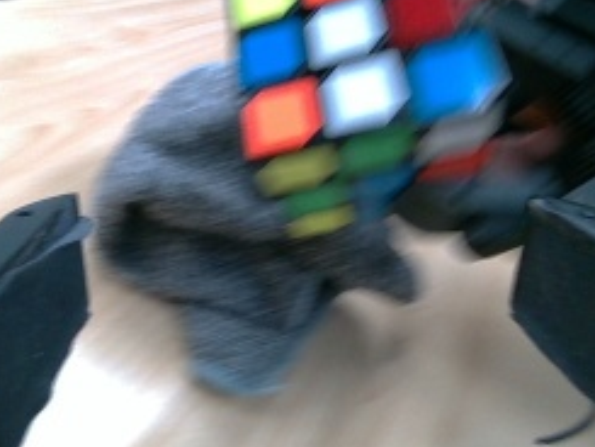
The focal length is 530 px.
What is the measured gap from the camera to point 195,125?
0.202 metres

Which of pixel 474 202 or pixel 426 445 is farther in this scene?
pixel 426 445

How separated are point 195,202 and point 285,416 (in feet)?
0.314

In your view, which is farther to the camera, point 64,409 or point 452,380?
point 452,380

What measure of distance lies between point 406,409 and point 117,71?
0.286 m

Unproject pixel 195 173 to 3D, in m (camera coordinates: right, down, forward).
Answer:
(-0.040, -0.020, 0.204)

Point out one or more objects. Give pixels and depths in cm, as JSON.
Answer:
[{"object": "cube", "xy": [353, 57], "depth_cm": 14.7}, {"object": "cloth", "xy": [219, 239], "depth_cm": 22.5}]

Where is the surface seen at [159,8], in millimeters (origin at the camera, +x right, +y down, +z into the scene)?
(-128, -198, 471)

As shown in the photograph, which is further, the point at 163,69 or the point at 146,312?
the point at 163,69

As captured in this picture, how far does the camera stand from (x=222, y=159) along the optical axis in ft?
0.673

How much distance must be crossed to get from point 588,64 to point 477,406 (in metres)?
0.166

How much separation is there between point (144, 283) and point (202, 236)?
0.118 ft

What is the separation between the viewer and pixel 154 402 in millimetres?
199

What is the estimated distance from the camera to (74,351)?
0.199 metres

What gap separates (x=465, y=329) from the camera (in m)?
0.311

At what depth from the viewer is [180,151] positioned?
0.676 feet

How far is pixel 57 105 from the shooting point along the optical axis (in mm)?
306

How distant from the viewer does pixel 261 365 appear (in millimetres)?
225
